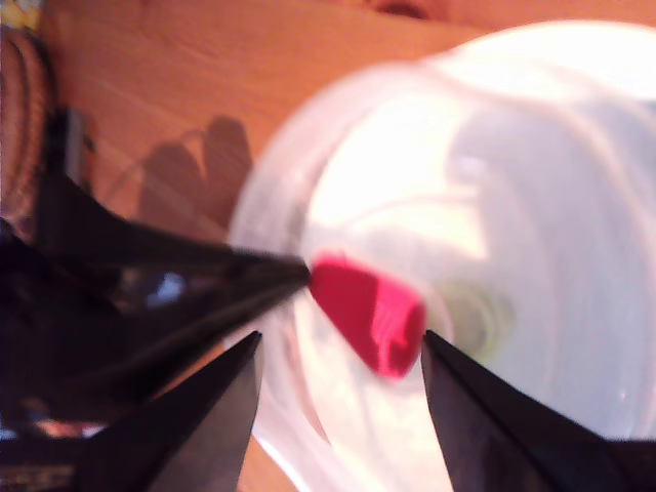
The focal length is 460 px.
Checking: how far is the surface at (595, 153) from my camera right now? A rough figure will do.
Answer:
16 cm.
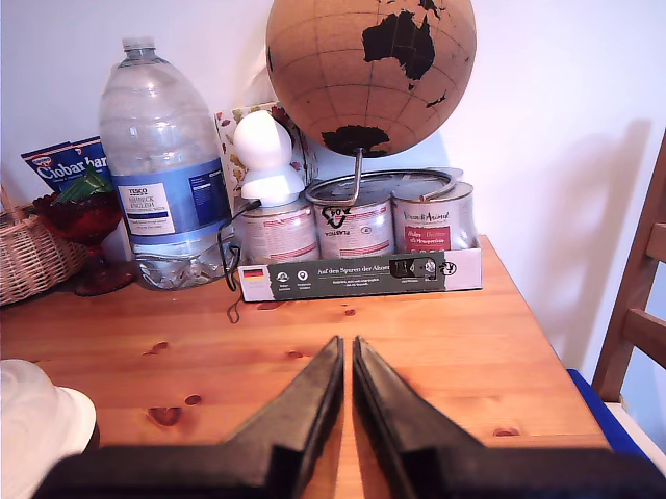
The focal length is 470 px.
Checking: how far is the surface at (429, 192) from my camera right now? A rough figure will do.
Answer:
60 cm.
